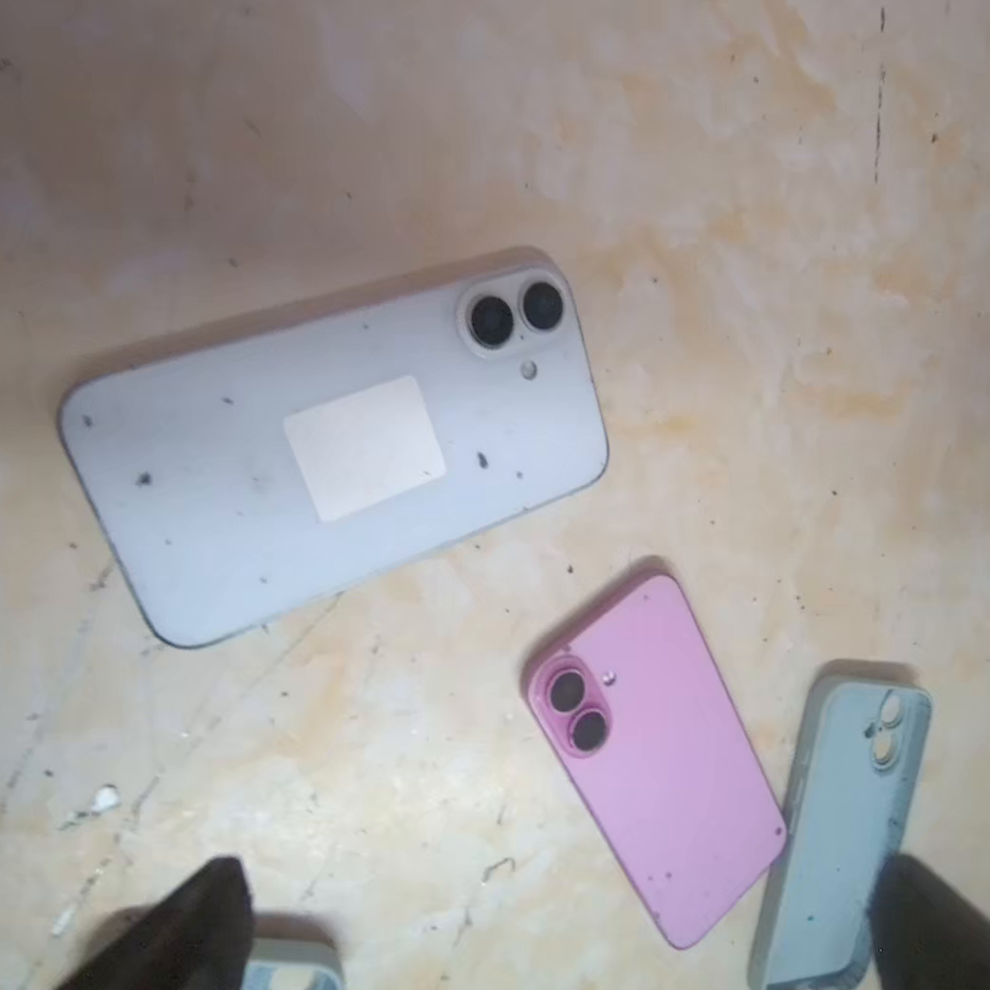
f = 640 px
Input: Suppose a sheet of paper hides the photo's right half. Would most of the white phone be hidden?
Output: no
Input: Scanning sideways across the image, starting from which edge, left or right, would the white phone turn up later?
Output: right
